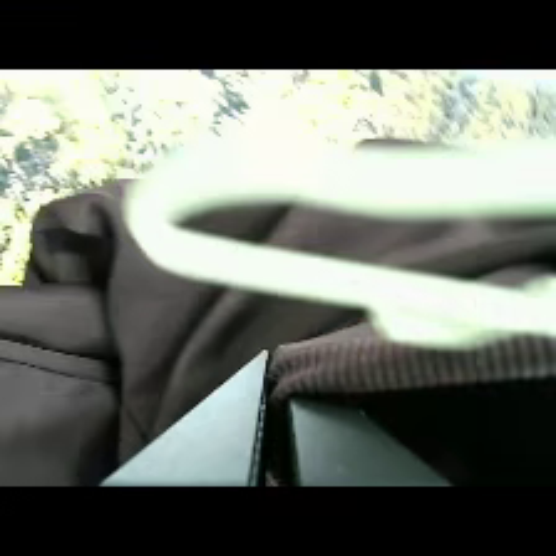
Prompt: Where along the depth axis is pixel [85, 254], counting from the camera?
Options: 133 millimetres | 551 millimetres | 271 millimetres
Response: 271 millimetres

